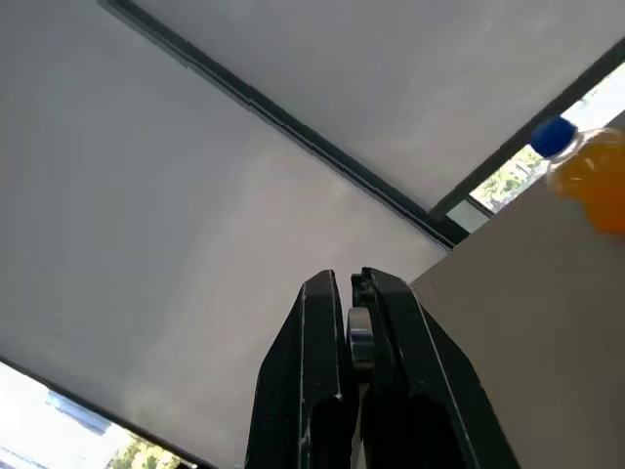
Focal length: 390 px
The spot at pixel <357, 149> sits 744 millimetres from the camera.
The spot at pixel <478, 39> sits 569 millimetres from the camera.
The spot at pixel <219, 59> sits 706 millimetres from the camera.
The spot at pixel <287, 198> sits 844 millimetres from the camera.
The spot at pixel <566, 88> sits 573 millimetres from the camera.
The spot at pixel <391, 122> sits 691 millimetres from the camera.
